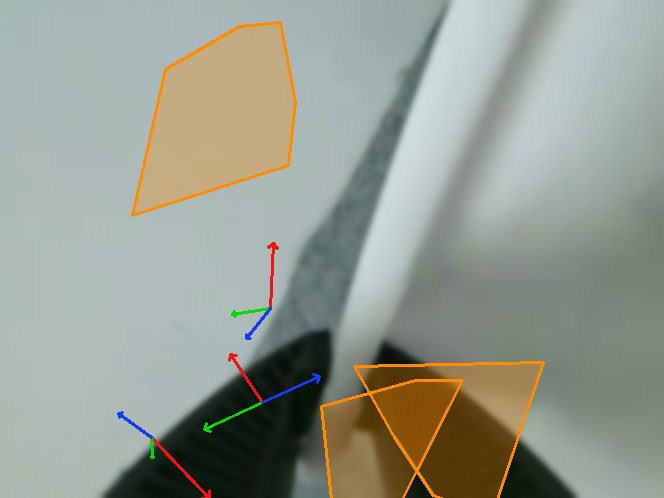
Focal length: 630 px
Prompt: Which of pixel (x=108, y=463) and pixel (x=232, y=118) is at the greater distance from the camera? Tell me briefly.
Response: Pixel (x=108, y=463) is farther.

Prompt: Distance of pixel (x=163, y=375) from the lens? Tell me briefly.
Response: About 36.1cm from the camera.

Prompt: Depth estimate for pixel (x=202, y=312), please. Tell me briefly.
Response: About 34.8cm.

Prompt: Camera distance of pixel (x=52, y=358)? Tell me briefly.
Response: I'd estimate 33.7cm.

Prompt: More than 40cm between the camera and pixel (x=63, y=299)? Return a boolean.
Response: false

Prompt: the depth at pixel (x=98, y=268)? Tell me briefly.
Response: Roughly 31.9cm.

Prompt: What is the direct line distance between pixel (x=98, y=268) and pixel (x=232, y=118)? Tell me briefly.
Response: The distance is about 9.9cm.

